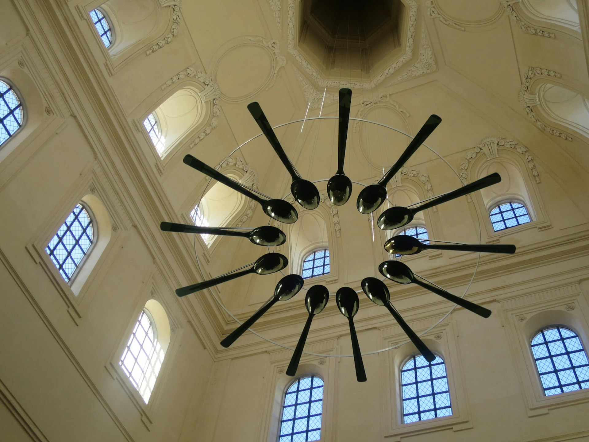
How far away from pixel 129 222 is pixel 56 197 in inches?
73.8

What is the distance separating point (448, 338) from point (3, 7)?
917cm

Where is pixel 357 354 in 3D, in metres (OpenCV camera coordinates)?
(0.61, 1.27, 5.63)

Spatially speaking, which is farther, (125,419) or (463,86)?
(463,86)

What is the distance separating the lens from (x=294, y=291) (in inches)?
229

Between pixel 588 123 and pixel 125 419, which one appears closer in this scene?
pixel 125 419

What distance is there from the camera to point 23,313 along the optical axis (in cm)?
816

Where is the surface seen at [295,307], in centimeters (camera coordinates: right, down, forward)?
(2, 191, 1303)

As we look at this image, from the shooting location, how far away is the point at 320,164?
587 inches

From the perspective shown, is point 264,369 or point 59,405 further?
point 264,369

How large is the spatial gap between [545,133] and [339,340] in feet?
20.8

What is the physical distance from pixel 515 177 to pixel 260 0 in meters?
6.92

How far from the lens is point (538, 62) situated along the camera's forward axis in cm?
1199

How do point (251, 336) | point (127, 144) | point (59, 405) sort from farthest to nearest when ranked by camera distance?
point (251, 336), point (127, 144), point (59, 405)

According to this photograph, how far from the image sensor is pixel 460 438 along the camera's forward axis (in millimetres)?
9211

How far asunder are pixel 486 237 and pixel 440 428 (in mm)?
4551

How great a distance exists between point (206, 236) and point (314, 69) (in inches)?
190

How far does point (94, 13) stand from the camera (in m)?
10.9

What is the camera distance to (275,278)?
46.2 feet

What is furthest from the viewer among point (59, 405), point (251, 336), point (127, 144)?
point (251, 336)

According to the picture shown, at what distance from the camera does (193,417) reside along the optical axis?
11.5 meters

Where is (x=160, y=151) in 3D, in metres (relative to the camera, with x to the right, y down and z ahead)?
(-2.76, -1.43, 12.09)

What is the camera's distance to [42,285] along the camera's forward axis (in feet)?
28.1
